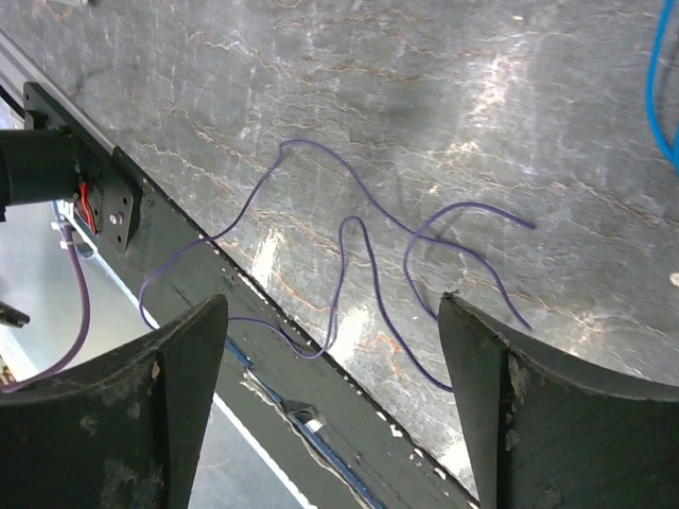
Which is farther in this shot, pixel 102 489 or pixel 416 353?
pixel 416 353

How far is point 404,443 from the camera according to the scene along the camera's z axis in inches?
9.36

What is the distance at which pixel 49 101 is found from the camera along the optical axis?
38.2 centimetres

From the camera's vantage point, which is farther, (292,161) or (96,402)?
(292,161)

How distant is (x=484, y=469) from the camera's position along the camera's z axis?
4.27 inches

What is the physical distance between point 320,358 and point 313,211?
0.307 ft

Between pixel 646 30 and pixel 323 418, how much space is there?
0.253 metres

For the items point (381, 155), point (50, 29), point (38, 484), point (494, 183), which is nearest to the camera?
point (38, 484)

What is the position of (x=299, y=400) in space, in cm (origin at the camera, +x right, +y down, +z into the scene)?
(-2.6, 9.9, 28.1)

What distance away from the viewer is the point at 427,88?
0.594 feet

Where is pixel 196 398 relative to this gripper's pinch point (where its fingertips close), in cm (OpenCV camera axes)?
(-3.8, 2.3, -3.0)

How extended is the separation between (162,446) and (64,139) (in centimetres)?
35.4

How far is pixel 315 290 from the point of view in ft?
0.819

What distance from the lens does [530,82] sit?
157 mm

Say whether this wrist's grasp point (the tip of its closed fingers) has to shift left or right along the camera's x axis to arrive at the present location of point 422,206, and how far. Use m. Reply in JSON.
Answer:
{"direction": "right", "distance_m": 0.042}

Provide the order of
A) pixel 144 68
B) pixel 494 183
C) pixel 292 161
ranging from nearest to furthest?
pixel 494 183 < pixel 292 161 < pixel 144 68

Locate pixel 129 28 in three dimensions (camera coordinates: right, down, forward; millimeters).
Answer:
(-149, -164, 295)

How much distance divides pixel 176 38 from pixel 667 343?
31.0 centimetres

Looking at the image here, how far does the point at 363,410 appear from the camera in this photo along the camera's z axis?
25.1 cm

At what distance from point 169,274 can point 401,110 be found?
23.8 centimetres

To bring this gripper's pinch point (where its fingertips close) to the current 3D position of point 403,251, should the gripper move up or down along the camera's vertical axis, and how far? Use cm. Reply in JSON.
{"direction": "up", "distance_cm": 2.0}

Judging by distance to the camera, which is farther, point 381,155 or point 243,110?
point 243,110

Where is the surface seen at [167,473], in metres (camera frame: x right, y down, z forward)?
(-0.041, 0.052, 0.098)

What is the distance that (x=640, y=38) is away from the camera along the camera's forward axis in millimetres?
136

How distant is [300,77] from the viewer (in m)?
0.219

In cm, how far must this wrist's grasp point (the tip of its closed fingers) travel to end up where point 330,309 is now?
9.8

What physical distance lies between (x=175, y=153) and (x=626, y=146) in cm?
27.0
